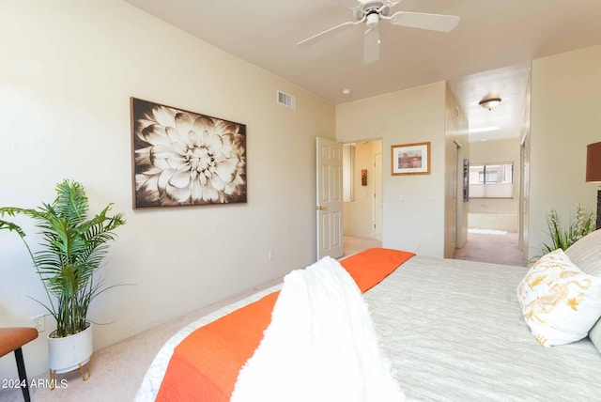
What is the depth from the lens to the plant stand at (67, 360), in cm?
159.0
